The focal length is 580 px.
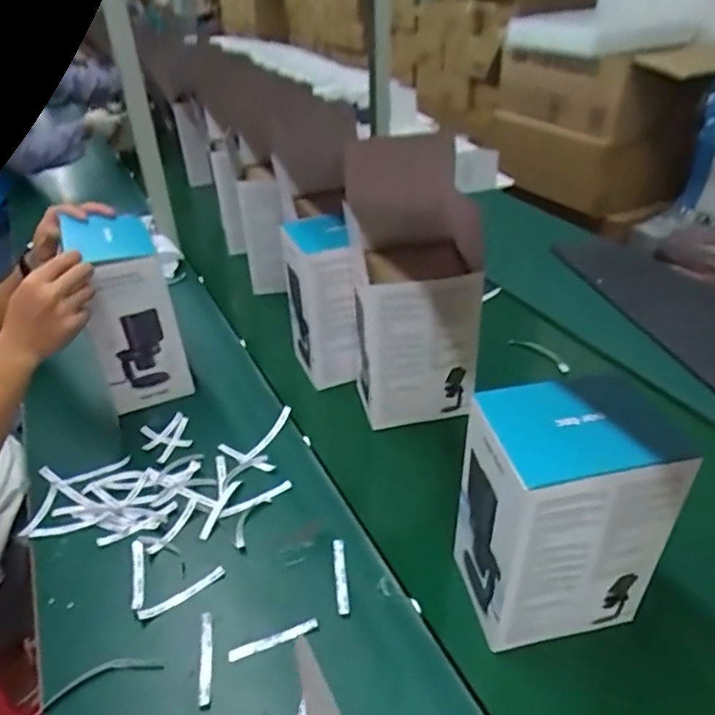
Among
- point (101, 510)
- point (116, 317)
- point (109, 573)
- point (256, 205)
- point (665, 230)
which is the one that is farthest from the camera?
point (665, 230)

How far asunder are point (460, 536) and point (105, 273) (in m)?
0.55

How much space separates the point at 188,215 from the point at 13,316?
125.8cm

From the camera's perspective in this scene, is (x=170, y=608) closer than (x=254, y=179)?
Yes

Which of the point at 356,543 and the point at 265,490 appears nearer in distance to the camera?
the point at 356,543

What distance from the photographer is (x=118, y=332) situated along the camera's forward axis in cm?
78.7

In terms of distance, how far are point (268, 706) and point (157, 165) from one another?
1.02 metres

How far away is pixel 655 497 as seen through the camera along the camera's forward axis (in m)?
0.46

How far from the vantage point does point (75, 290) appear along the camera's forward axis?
0.69m

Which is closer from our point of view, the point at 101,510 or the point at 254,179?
the point at 101,510

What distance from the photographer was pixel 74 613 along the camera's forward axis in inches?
23.66

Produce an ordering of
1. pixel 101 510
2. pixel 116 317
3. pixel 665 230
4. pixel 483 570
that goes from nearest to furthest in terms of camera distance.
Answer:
1. pixel 483 570
2. pixel 101 510
3. pixel 116 317
4. pixel 665 230

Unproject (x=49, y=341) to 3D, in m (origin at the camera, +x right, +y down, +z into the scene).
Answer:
(-0.360, -0.019, 0.677)

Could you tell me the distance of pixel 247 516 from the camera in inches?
27.55

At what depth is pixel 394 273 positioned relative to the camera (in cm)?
72.0

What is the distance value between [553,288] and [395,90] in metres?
0.72

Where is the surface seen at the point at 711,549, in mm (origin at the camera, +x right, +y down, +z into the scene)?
(449, 244, 734)

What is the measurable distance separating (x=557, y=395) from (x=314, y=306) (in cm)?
43.5

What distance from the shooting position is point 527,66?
1525mm

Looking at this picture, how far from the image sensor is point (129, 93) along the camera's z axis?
44.58 inches

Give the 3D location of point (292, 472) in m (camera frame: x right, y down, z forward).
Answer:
(-0.083, 0.148, 0.746)

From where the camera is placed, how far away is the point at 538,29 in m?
1.72

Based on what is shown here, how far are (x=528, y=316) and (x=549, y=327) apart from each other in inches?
1.84
